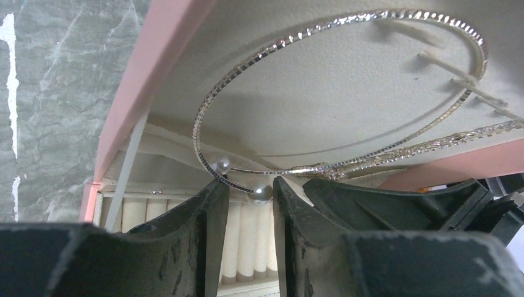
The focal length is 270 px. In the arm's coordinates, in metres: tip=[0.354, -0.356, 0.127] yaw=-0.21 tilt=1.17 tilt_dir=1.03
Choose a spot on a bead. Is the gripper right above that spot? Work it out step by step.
Bead: pixel (219, 161)
Spot straight below the gripper: (235, 182)
Gap right in the picture ≈ -0.020 m
Gap up in the picture ≈ 0.010 m
Picture right, in the arm's axes = (cos(yaw), sin(yaw)) = (cos(-0.21), sin(-0.21)) = (0.978, -0.208)
Picture up, in the arm's axes = (-sin(yaw), cos(yaw)) = (0.208, 0.978)
Move = gap right · picture right + gap up · picture up = -0.020 · (0.978, -0.208) + 0.010 · (0.208, 0.978) = (-0.017, 0.014) m
Target = tip + move = (0.354, -0.356) + (-0.017, 0.014) = (0.337, -0.342) m
Distance to move = √((-0.017)² + 0.014²) = 0.022 m
Lined up (within 0.02 m)? 0.022 ≥ 0.02, so no
